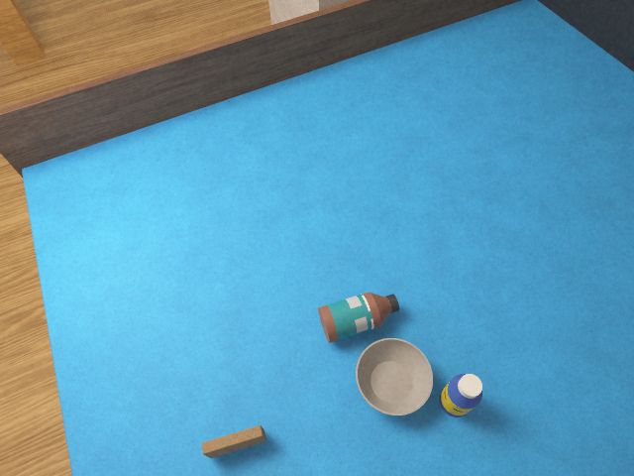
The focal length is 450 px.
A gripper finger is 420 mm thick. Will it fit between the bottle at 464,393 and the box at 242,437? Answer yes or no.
no
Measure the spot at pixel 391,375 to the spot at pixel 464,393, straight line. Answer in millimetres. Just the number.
132
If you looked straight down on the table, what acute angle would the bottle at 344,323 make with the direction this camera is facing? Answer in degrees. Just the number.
75
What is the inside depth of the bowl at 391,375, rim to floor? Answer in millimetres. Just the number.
38
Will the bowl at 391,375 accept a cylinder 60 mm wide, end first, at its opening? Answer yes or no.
yes
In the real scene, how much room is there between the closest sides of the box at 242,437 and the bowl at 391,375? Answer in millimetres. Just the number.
151
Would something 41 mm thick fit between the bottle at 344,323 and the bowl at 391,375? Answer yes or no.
no
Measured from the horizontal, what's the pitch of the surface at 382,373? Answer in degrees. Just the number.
0
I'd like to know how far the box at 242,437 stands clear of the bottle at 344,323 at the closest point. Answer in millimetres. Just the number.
162
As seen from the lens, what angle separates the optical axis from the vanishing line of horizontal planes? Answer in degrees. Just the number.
58
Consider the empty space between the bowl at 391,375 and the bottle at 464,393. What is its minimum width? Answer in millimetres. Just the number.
19
